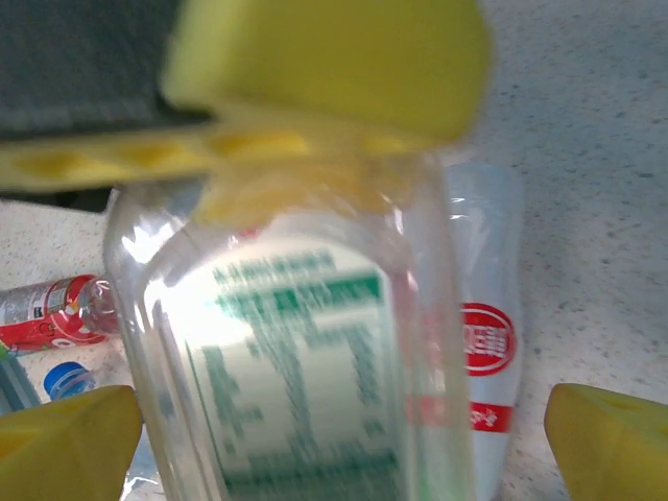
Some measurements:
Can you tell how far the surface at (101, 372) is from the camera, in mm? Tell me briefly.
The surface at (101, 372) sits about 360 mm away.
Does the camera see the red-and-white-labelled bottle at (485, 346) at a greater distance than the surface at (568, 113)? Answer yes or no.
no
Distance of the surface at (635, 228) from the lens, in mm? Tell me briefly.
Estimated at 242 mm.
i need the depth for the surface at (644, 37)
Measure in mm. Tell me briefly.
The surface at (644, 37) sits about 277 mm away.
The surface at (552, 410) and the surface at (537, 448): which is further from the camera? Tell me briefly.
The farther one is the surface at (537, 448).
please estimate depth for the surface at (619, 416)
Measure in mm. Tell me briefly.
It's roughly 72 mm from the lens.
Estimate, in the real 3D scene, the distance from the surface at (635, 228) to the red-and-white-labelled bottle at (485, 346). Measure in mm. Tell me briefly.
They're about 127 mm apart.
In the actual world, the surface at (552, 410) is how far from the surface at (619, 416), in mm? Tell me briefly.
About 20 mm, straight-line.
